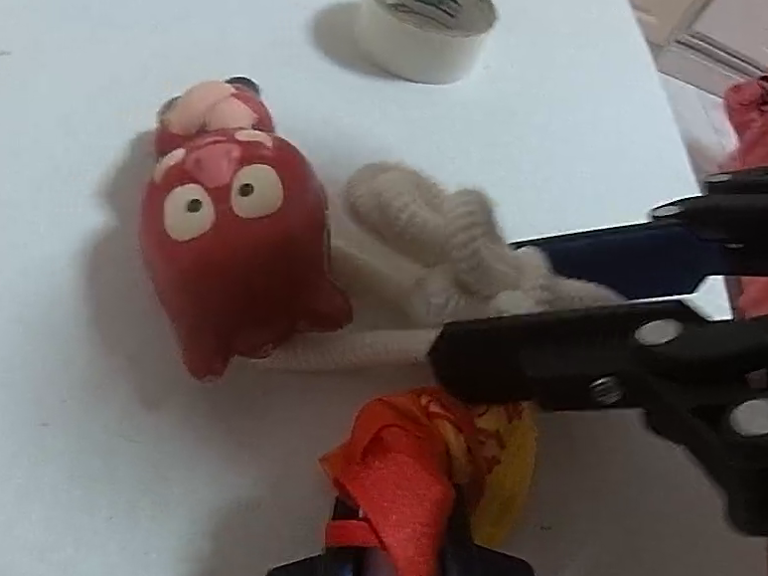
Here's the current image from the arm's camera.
<question>Which object lies further away from the lens, the tape roll or the red toy?</question>
<answer>tape roll</answer>
<question>How broad is the red toy, in m? Digits only.</question>
<answer>0.04</answer>
<question>how far is it the red toy @ (236, 206) to the tape roll @ (407, 35)
Use m. Digits only.</question>
<answer>0.10</answer>
